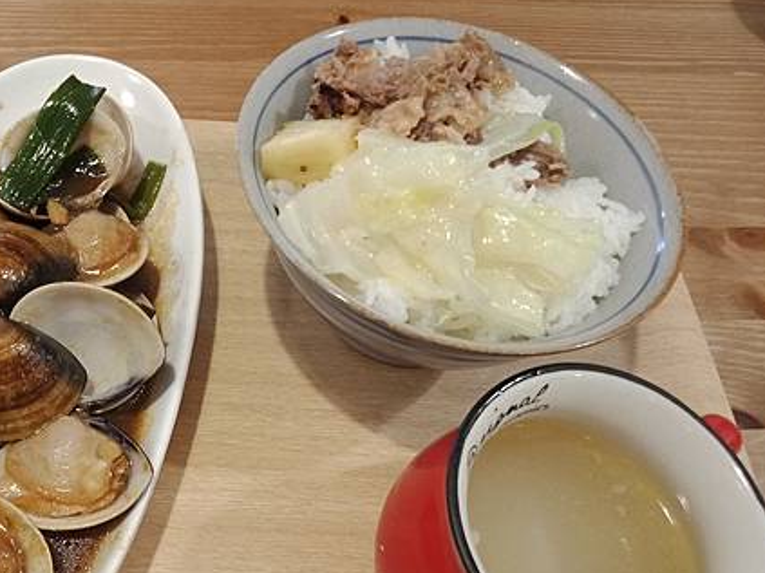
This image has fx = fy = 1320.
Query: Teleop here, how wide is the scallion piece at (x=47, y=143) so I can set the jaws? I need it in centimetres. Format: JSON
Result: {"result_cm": 1.5}
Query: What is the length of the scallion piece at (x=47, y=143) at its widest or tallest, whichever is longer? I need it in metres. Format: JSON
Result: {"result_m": 0.048}
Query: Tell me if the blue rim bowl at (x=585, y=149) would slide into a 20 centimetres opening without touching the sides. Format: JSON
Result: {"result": true}
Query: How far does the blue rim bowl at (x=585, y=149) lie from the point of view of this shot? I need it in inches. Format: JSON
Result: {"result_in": 17.1}
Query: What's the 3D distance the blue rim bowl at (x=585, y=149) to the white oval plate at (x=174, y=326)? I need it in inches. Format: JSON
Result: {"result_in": 5.9}
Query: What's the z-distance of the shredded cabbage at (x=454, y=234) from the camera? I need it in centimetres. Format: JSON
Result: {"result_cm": 39.9}
